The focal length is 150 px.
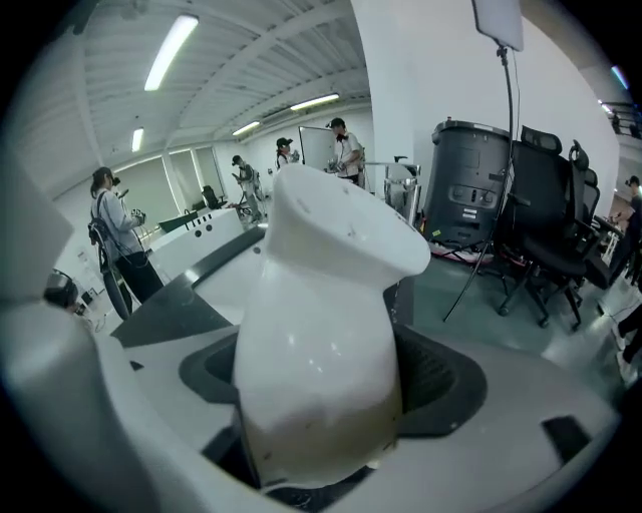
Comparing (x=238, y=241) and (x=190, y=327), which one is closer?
(x=190, y=327)

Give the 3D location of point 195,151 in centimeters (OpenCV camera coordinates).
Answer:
(-463.5, -368.8, 399.4)

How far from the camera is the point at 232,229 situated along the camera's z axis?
2561mm

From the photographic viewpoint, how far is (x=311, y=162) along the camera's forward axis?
2628 mm

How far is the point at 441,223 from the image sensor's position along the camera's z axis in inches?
39.18

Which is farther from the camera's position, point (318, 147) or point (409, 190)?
point (318, 147)

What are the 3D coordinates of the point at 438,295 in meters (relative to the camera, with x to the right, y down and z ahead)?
(0.750, 0.277, 0.799)

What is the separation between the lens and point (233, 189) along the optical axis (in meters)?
5.56

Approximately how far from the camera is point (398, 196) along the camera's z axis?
0.19m

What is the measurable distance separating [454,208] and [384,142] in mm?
706

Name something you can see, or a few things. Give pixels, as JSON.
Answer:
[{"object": "white soap dish", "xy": [323, 332]}]

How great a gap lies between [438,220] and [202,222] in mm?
3040

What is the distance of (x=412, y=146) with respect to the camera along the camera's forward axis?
77.8 cm

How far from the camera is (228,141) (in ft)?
15.43

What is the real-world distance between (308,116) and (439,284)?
519.8 cm

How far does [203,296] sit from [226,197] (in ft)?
22.22

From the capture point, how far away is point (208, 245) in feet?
7.09

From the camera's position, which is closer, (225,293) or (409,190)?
(409,190)
